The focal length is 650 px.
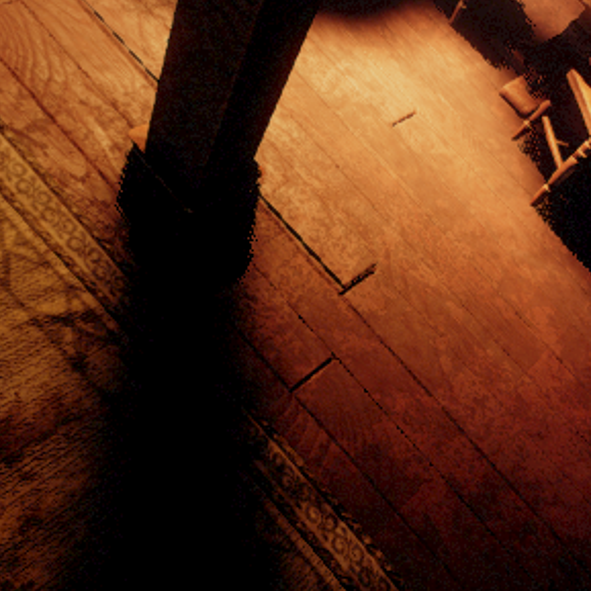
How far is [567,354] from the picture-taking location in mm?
3055

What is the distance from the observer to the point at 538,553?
7.91 ft

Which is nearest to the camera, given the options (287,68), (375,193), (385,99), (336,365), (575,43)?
(287,68)

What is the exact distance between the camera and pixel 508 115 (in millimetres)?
3914

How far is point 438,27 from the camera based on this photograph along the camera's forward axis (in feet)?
13.5

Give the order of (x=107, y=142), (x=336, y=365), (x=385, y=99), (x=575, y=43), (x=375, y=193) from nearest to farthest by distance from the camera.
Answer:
(x=336, y=365)
(x=107, y=142)
(x=375, y=193)
(x=385, y=99)
(x=575, y=43)

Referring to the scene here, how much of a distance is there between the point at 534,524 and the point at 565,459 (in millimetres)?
378

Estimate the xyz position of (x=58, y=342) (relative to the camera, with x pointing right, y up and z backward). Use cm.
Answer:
(-76, -17, -217)

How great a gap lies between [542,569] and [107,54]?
2778 mm

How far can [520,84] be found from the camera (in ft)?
13.2

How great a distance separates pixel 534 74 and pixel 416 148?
1.23 meters

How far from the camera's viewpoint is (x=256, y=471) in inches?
85.1

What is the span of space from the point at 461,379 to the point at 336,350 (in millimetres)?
583

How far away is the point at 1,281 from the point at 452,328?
180cm

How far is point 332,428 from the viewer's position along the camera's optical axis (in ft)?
7.85

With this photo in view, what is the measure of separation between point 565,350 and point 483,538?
1124mm

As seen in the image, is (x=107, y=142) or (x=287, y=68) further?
(x=107, y=142)

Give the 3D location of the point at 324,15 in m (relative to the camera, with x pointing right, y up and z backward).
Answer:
(0.17, 1.46, -3.73)

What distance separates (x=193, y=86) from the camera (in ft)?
7.28

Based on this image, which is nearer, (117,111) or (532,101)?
(117,111)

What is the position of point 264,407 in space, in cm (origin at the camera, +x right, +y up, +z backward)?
(-10, -42, -234)

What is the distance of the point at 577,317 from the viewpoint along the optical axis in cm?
322

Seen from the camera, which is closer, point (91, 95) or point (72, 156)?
point (72, 156)
